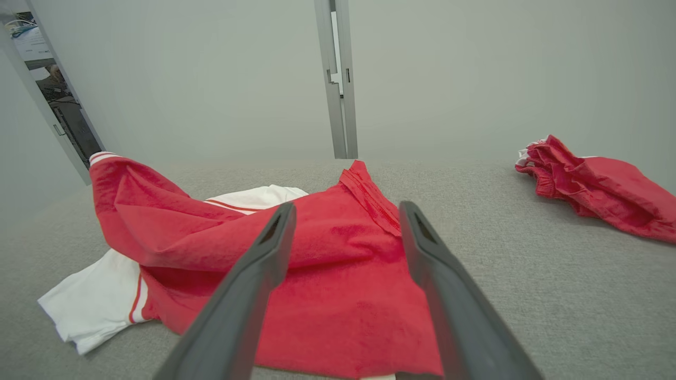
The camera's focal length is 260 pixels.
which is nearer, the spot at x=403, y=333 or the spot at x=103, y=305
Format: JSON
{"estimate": "spot at x=403, y=333"}
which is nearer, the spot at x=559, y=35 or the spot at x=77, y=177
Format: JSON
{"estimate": "spot at x=559, y=35"}
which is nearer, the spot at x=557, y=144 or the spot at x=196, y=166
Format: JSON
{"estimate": "spot at x=557, y=144"}
